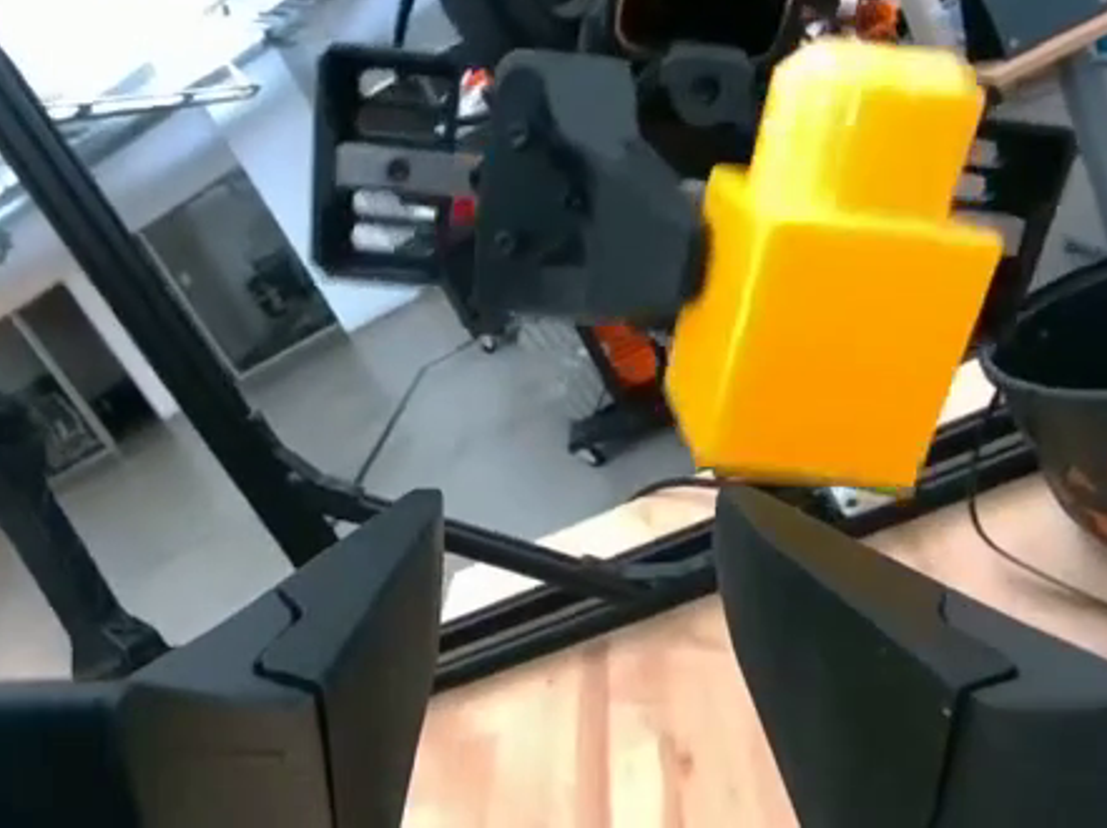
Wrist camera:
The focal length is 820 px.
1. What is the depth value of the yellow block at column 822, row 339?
0.108 m
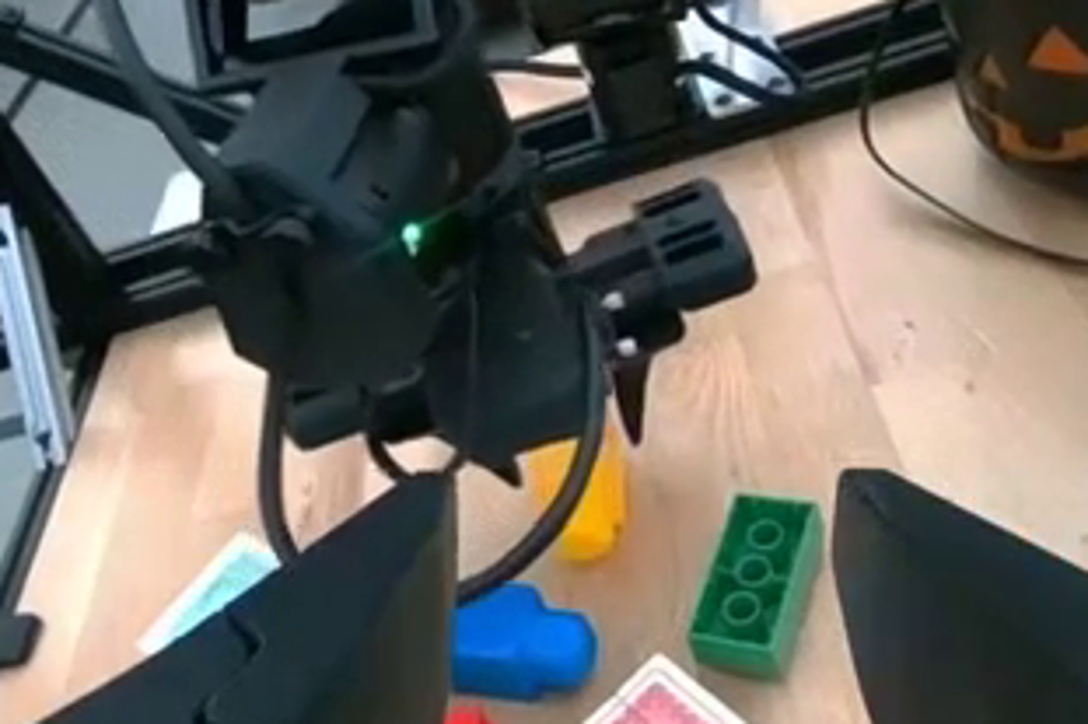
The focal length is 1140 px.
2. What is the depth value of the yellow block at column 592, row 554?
0.450 m
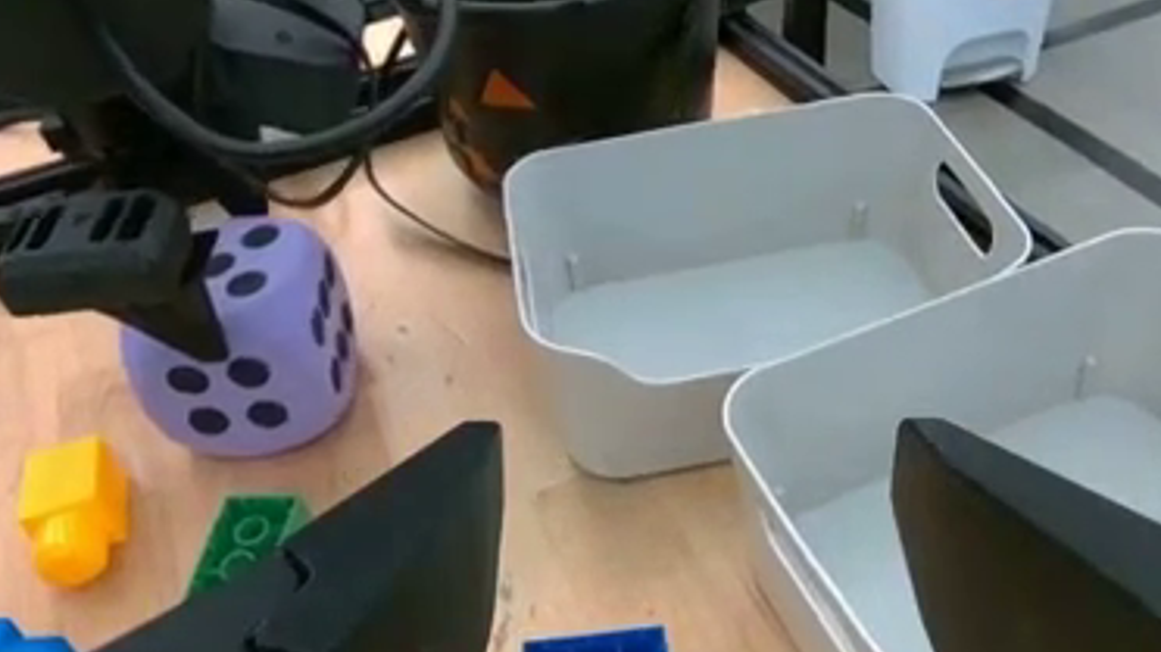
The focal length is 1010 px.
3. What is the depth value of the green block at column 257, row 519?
0.390 m
